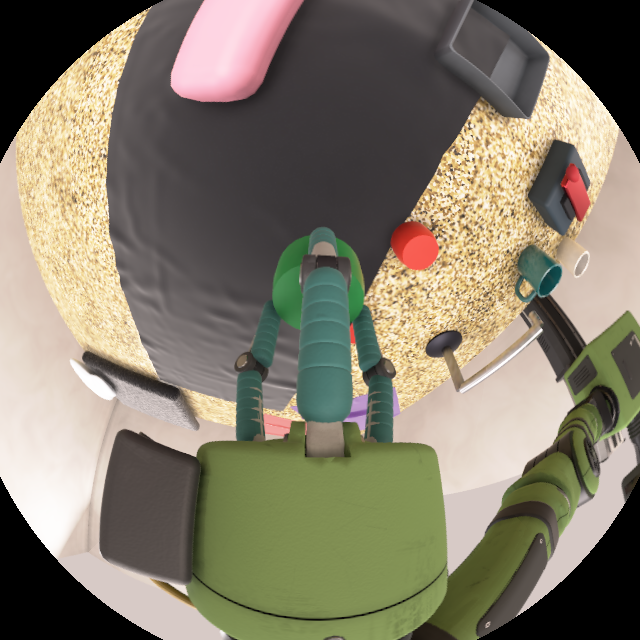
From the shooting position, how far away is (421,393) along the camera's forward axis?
626mm

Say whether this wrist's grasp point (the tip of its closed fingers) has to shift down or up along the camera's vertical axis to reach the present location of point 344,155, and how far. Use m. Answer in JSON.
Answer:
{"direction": "up", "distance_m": 0.174}

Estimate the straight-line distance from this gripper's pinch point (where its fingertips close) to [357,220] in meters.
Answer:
0.176

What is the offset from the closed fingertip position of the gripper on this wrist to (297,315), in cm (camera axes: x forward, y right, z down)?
(0.6, -1.4, 1.0)

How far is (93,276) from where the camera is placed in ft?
0.939

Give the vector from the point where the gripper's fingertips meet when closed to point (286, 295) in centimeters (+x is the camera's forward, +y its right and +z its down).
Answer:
(-0.5, -1.9, -0.1)

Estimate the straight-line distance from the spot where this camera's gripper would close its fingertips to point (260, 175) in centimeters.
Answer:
19.1

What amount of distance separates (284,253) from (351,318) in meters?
0.061

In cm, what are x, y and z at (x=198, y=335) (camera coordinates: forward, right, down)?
(41.8, -26.6, 3.4)

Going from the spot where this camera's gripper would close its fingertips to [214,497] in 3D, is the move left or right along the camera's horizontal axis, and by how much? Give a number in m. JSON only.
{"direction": "left", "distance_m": 0.021}

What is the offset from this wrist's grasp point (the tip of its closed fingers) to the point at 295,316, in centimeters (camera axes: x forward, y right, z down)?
(0.7, -1.5, 1.1)

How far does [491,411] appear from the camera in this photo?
1053 millimetres

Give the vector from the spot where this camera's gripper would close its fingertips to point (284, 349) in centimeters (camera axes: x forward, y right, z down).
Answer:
(31.2, -7.3, 7.5)

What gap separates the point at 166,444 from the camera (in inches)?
62.63

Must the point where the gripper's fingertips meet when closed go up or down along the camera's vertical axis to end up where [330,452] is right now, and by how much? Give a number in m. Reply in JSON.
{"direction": "down", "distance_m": 0.041}

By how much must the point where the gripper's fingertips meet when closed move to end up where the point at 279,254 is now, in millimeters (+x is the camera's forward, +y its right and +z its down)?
(160, -56, -79)

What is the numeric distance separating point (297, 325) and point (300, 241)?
5.6 cm

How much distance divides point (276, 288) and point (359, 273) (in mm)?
50

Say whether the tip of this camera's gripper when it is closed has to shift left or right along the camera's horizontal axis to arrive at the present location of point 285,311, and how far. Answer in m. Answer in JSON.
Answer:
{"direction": "left", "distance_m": 0.021}

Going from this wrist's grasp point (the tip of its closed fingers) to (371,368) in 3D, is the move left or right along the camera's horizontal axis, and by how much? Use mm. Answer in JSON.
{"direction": "right", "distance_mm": 30}
